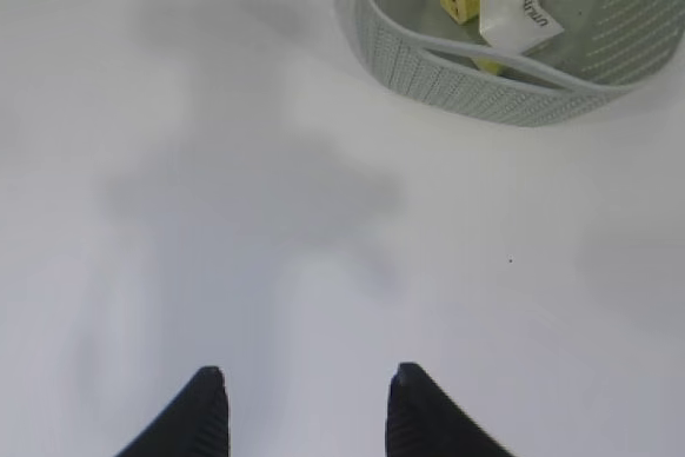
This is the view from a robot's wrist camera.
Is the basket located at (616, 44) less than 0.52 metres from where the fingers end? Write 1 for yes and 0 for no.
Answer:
1
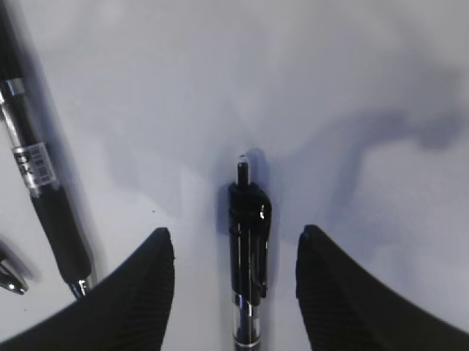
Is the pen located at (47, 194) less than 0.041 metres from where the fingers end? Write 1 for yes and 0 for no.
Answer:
0
